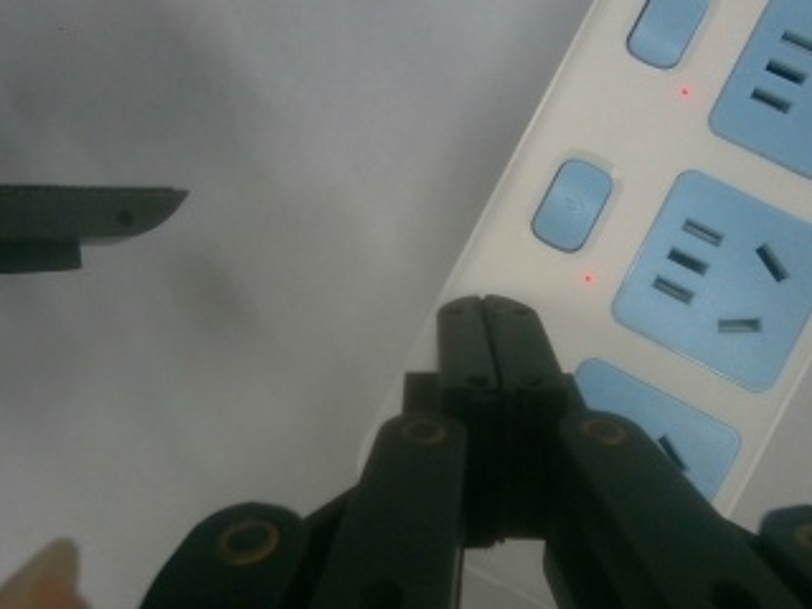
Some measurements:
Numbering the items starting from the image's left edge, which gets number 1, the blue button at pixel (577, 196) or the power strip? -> The blue button
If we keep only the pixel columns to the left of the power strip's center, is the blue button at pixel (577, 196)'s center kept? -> Yes
